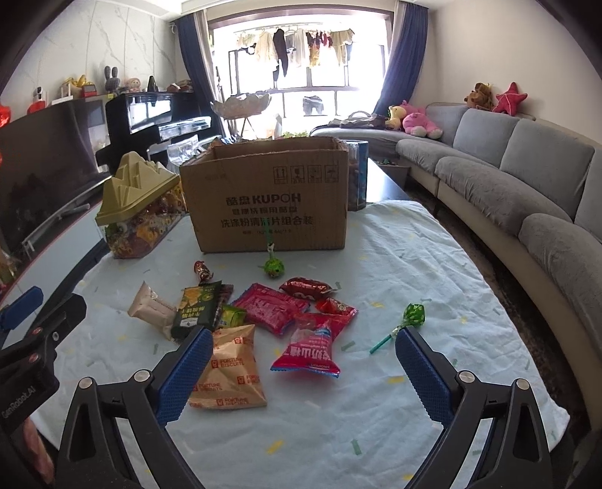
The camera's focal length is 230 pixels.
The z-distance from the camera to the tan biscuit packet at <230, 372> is 6 in.
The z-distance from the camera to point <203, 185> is 11 in.
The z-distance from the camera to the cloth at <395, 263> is 12 in.
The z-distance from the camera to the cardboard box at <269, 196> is 12 in.
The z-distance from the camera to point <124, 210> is 12 in.
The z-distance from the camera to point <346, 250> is 14 in.
